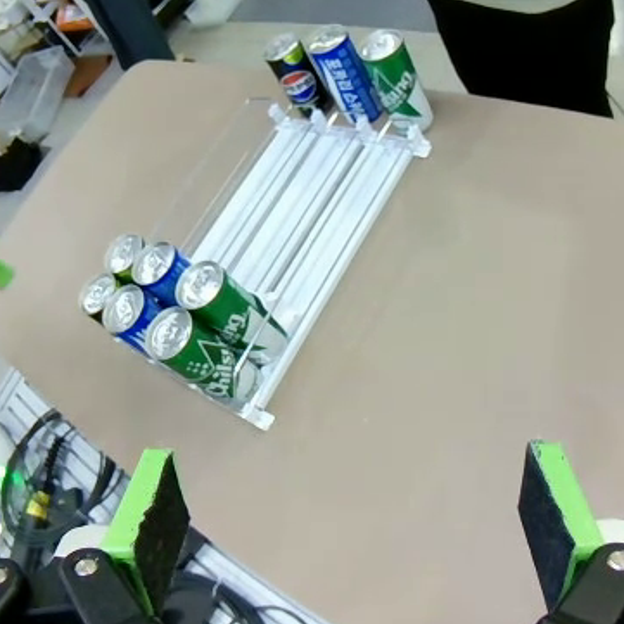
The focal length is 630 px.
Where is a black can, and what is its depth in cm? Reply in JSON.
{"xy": [286, 54], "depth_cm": 76.0}
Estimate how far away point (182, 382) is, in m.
0.696
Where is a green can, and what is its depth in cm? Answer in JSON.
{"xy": [386, 56], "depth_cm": 66.3}
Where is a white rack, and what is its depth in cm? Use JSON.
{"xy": [286, 235], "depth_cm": 74.5}
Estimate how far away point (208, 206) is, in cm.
83.5
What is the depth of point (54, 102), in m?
2.968
